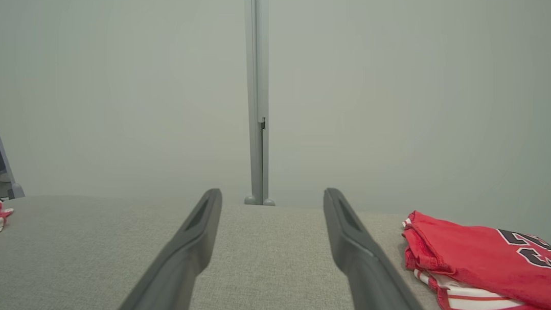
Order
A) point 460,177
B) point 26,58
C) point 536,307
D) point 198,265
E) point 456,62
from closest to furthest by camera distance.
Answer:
point 198,265 < point 536,307 < point 456,62 < point 460,177 < point 26,58

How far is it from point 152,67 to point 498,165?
1.033 meters

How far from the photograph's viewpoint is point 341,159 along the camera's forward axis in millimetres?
754

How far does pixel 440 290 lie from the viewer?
26.3cm

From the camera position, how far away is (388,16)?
25.43 inches

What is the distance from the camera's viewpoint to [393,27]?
0.650 meters

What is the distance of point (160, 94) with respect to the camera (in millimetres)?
790

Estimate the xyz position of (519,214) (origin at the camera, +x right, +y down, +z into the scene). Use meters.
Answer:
(0.708, 0.173, 0.717)

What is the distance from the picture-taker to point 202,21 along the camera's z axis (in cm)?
71.9

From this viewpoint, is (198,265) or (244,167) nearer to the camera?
(198,265)

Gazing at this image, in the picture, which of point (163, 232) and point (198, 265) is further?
point (163, 232)

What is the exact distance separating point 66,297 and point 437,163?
2.752 feet

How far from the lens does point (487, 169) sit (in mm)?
700

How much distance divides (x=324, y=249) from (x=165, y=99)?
681 mm

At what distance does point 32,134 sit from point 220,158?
2.362ft

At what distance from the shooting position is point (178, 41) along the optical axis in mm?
741

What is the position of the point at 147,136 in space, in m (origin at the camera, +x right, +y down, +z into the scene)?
(-0.428, -0.061, 0.833)

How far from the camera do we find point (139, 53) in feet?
2.502

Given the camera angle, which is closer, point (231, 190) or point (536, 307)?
point (536, 307)

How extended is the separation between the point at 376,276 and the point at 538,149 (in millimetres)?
905

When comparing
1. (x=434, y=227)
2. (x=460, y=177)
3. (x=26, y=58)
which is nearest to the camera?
(x=434, y=227)

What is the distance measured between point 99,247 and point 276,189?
0.539 m

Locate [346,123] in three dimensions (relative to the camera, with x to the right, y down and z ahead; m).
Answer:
(0.200, -0.087, 0.726)
